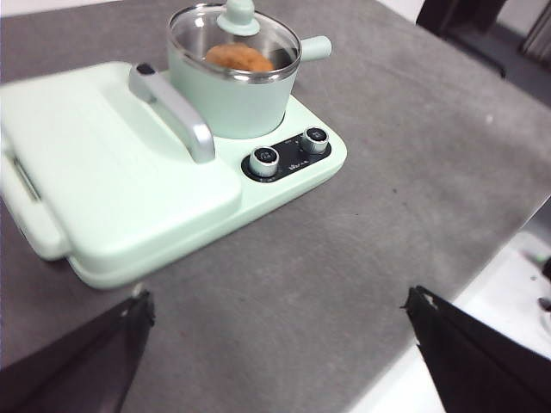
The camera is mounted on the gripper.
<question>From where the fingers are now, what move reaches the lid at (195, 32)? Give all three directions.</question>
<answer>Left: 4.2 inches, then up: 4.1 inches, then forward: 16.6 inches</answer>
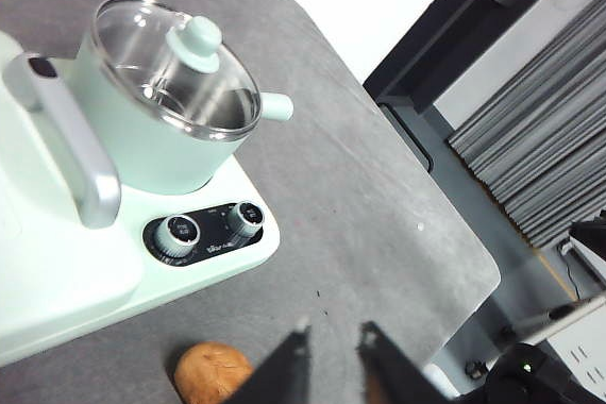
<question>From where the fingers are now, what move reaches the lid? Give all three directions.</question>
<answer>Left: 5.7 inches, then up: 2.3 inches, then forward: 12.8 inches</answer>
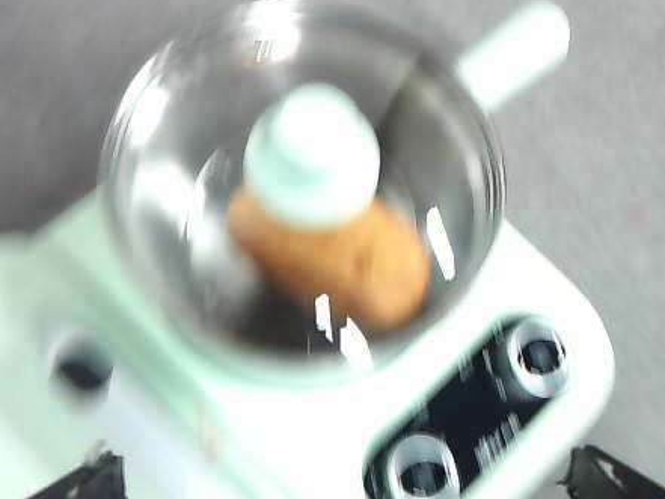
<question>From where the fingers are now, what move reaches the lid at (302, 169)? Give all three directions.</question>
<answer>Left: 0.7 inches, then up: 1.3 inches, then forward: 5.1 inches</answer>
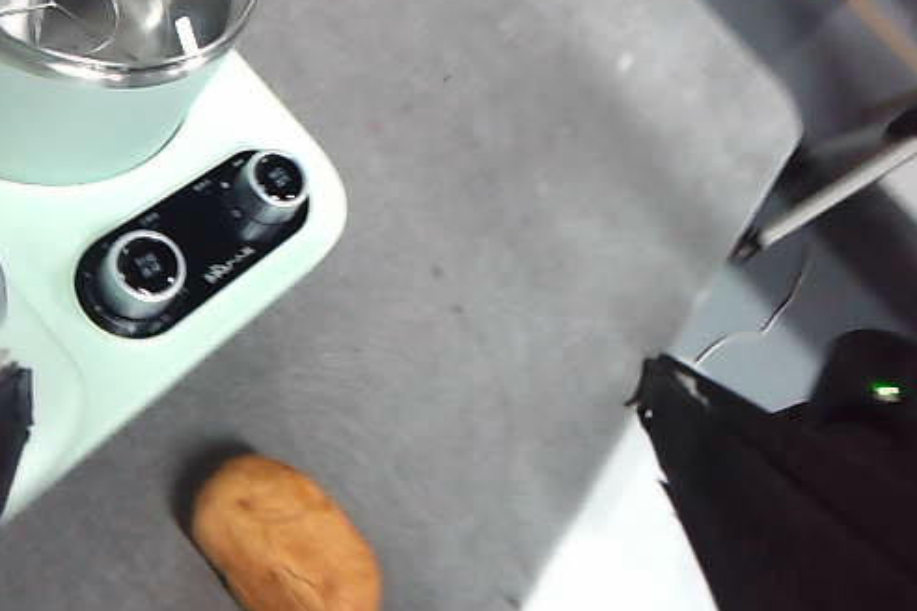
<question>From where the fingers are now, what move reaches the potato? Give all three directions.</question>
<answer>Left: 0.7 inches, then down: 7.9 inches, then forward: 6.7 inches</answer>
